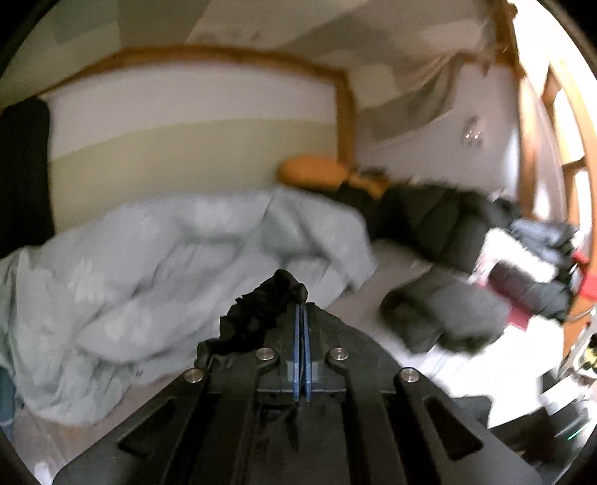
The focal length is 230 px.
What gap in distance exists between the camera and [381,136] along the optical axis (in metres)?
1.01

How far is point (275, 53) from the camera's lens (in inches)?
29.33

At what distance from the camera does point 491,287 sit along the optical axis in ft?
1.78

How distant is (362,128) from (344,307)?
39.67 inches

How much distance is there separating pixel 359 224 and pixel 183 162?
0.72m

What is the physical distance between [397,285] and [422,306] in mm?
240

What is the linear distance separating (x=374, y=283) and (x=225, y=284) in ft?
1.47

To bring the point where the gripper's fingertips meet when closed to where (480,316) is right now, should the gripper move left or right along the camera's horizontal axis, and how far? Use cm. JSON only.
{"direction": "right", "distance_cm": 34.5}

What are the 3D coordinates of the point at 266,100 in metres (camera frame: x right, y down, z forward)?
(-0.148, -0.699, 0.910)

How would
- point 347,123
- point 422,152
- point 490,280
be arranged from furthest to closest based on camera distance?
point 347,123 → point 422,152 → point 490,280

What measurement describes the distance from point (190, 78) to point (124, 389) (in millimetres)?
1056

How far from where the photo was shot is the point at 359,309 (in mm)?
563

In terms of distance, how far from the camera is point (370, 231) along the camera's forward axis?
92.5 centimetres

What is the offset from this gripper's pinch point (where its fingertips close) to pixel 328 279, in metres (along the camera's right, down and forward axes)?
(0.081, 0.045, 0.465)

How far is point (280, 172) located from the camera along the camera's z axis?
1014 mm

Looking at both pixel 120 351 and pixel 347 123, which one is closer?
pixel 120 351

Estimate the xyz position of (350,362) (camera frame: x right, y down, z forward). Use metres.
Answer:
(0.018, 0.039, 0.071)

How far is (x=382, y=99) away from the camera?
90.6cm

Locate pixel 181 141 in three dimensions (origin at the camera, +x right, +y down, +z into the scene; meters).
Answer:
(-0.459, -0.423, 0.753)

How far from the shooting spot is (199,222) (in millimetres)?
501

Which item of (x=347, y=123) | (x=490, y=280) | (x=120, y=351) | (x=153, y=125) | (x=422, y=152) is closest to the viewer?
(x=120, y=351)

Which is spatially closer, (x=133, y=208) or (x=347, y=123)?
(x=133, y=208)

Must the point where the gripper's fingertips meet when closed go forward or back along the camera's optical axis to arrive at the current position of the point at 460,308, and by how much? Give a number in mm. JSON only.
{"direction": "forward", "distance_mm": 227}

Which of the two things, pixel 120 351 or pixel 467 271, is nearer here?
pixel 120 351

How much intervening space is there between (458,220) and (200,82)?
44.45 inches

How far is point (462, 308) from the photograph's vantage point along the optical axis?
355 mm

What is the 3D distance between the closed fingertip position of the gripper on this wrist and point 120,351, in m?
0.41
